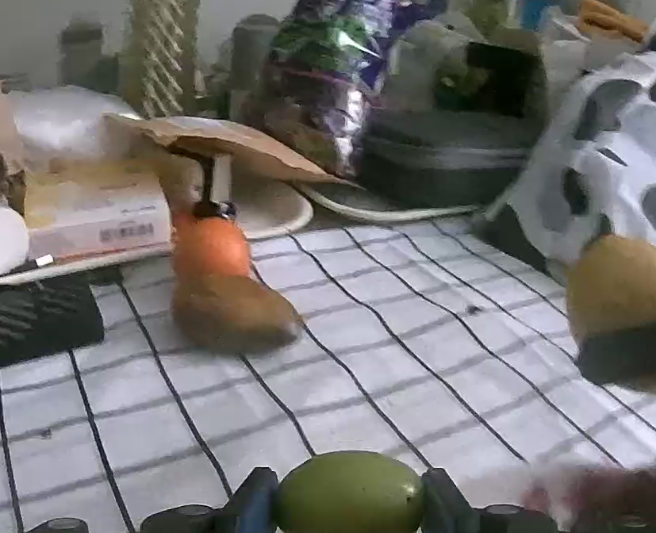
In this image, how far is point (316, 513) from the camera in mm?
127

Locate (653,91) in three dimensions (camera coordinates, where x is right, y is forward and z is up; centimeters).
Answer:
(31.8, 50.7, 18.5)

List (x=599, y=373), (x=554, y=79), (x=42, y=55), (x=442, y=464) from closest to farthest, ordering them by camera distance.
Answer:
(x=599, y=373) < (x=442, y=464) < (x=554, y=79) < (x=42, y=55)

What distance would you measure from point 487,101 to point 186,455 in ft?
1.851

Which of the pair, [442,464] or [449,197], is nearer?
[442,464]

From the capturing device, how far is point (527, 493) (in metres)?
0.222

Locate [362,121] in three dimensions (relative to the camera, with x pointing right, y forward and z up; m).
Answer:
(0.031, 0.524, 0.132)

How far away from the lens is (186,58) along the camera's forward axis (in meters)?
0.520

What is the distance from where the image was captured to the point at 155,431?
0.266 meters

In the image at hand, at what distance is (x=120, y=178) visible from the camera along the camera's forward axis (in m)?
0.448

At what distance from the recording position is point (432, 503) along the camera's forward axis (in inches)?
4.73

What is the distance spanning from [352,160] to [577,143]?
0.197m

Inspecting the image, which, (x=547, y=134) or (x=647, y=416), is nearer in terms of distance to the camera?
(x=647, y=416)

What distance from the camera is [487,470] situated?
26.4 cm

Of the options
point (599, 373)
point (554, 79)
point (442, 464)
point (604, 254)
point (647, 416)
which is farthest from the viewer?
point (554, 79)

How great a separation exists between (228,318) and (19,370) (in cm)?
12.3

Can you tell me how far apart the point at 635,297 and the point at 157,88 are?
45.1cm

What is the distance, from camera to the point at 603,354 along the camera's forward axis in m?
0.175

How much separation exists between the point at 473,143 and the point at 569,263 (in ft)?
0.442

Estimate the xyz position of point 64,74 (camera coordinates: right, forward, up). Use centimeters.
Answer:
(-38.8, 78.4, 29.5)

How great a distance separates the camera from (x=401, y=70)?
72.4cm

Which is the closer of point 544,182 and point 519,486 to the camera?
point 519,486

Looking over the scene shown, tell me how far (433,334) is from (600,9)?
0.738 metres
